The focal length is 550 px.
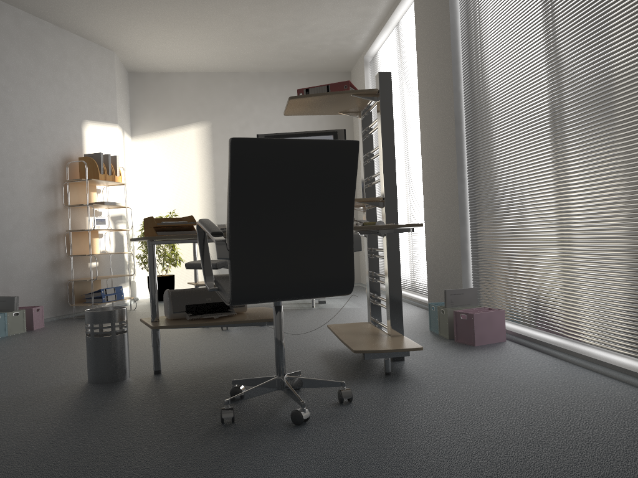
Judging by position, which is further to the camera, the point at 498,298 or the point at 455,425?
the point at 498,298

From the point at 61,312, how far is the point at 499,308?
4239 millimetres

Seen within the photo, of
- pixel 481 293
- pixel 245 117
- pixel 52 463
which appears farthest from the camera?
pixel 245 117

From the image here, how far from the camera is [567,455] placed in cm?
165

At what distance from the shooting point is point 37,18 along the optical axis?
5.44 m

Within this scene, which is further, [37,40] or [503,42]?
[37,40]

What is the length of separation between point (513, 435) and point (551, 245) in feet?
5.00

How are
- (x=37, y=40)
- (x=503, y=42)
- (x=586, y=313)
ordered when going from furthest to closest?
(x=37, y=40), (x=503, y=42), (x=586, y=313)

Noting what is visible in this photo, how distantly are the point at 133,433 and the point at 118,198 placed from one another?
16.0ft

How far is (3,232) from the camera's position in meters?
4.96

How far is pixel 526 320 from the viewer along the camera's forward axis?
337 cm

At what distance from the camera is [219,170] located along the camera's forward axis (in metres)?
7.46

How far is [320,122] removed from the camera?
25.1 feet

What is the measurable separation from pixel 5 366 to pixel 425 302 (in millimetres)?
3353

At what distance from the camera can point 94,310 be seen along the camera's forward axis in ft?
9.68

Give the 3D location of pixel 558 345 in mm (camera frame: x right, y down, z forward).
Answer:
(1281, 568, 2955)

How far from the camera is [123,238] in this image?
650 centimetres

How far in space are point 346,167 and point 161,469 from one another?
47.1 inches

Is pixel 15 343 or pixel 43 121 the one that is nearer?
pixel 15 343

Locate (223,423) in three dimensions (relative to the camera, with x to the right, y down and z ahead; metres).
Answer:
(-0.36, 0.70, 2.09)

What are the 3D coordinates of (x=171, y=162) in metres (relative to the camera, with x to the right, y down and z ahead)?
(-1.97, -1.02, 7.37)

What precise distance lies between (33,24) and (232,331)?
3.69m

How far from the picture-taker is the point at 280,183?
1985 mm
